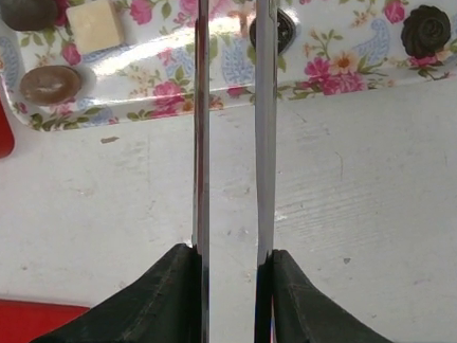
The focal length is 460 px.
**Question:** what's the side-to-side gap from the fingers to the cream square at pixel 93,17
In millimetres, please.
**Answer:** Probably 88 mm left.

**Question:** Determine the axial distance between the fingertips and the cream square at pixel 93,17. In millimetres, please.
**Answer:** Approximately 174 mm.

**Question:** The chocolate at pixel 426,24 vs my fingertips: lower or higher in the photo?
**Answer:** In the photo, the chocolate at pixel 426,24 appears higher than the fingertips.

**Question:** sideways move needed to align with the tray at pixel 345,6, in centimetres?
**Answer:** Roughly 6.1 cm right for the tray at pixel 345,6.

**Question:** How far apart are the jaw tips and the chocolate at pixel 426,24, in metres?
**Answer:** Close to 0.196 m.

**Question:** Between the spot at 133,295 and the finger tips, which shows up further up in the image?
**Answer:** In the image, the finger tips appear further up.

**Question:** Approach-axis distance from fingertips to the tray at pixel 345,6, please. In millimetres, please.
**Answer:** 185 mm in the pointing direction.

